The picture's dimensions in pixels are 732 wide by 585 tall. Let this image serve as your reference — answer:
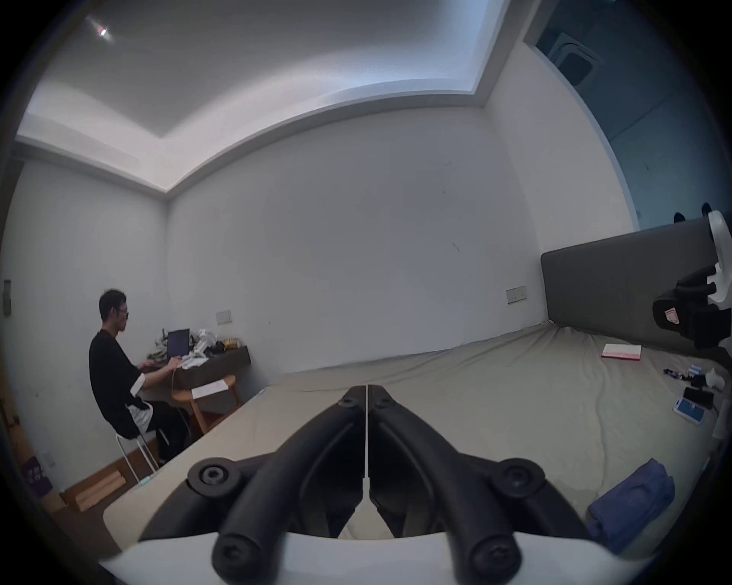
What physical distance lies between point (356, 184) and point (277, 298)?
971 millimetres

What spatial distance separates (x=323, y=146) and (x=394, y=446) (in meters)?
1.80

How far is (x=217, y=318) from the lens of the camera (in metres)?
1.51

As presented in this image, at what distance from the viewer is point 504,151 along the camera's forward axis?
1246 mm

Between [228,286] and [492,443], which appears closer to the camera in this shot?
[492,443]

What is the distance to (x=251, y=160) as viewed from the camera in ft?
4.74

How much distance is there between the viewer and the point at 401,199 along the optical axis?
53.03 inches

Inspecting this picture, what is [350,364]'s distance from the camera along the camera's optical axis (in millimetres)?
1389

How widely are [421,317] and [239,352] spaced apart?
1.32m

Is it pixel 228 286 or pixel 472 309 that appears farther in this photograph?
pixel 228 286

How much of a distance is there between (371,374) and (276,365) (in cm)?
75.4

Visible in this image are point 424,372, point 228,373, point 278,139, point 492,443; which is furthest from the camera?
point 278,139

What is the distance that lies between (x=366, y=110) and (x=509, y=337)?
6.416 feet

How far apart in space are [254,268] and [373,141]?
1297 mm

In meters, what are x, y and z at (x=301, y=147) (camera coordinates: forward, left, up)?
(1.402, 0.508, 1.152)

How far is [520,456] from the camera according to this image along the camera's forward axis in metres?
0.35

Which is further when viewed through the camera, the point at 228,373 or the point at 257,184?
the point at 257,184

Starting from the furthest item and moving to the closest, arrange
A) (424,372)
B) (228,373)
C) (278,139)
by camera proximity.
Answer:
(278,139) → (228,373) → (424,372)

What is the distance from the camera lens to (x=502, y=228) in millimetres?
1279

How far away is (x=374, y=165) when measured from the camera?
1.36m

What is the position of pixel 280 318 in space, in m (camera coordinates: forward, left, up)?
(1.449, 0.609, -0.178)

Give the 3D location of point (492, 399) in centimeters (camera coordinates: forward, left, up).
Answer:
(65.2, -46.4, -39.3)

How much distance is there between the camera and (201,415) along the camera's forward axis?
818 millimetres
